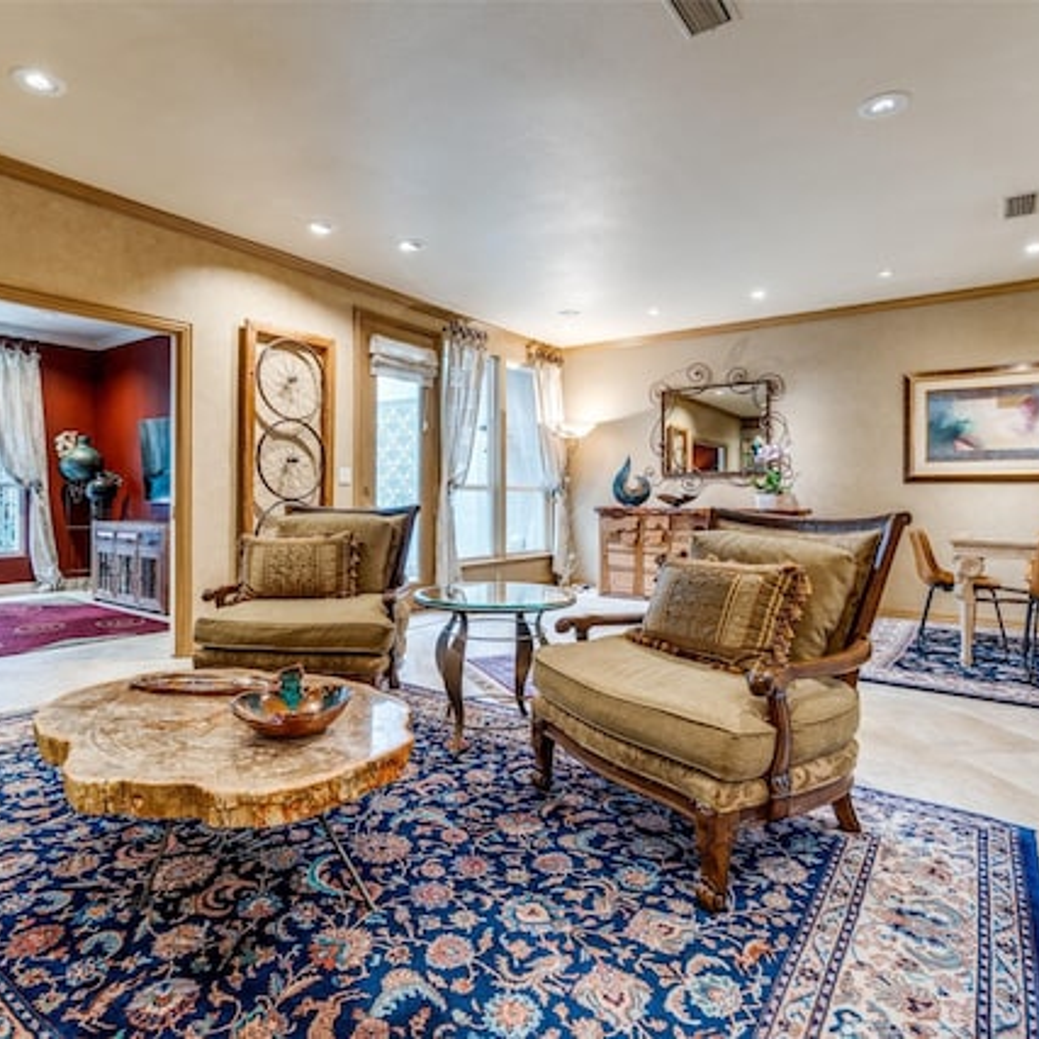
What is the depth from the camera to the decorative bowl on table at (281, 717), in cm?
178.0
